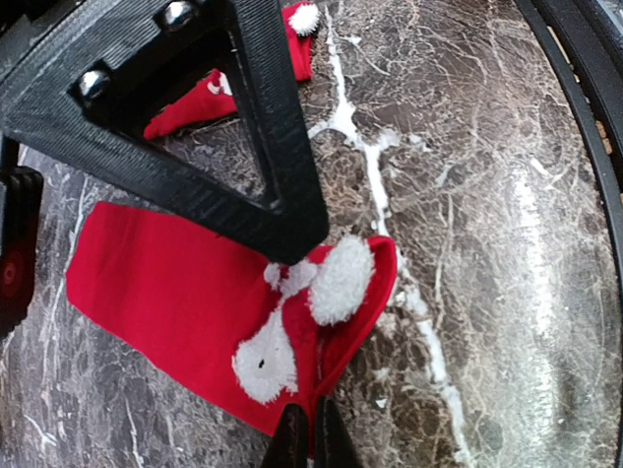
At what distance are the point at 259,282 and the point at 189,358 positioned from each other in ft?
0.176

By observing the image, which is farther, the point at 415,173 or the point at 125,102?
the point at 415,173

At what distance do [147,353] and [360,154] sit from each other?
0.152 metres

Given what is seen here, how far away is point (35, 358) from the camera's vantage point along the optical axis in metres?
0.211

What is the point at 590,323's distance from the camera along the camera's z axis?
94 mm

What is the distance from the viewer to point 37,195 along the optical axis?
79 millimetres

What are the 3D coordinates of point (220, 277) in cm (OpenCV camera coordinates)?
(-4.2, 2.0, 15.4)

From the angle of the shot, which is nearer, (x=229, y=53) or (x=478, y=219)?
(x=229, y=53)

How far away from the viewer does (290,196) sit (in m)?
0.083

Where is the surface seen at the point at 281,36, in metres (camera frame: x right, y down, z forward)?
(-0.007, -0.046, 0.070)

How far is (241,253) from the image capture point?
0.502 feet

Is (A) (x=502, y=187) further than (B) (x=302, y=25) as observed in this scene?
No

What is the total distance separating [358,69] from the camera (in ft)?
0.543

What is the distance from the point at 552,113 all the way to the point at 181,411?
0.228 meters

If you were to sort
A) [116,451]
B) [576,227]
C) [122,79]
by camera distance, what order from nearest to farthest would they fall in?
[122,79]
[576,227]
[116,451]

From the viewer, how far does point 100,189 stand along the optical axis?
225mm

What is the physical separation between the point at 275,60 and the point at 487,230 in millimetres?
99

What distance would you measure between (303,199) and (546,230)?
98 mm

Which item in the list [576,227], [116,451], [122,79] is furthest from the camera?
[116,451]

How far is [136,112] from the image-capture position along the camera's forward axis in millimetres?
77

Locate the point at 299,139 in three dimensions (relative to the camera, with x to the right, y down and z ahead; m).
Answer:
(-0.003, -0.023, 0.081)

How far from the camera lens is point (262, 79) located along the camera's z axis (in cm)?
7.2

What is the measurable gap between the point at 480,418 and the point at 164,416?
15.0 centimetres
